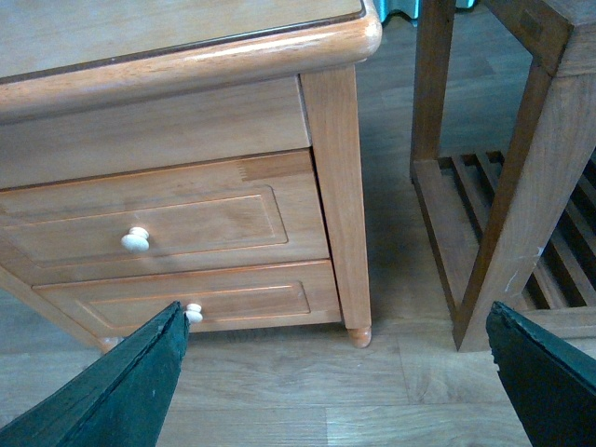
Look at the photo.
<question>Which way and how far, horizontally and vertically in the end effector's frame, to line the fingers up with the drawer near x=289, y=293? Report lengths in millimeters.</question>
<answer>21 left and 229 down</answer>
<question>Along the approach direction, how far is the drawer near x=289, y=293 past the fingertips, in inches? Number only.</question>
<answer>11.0</answer>
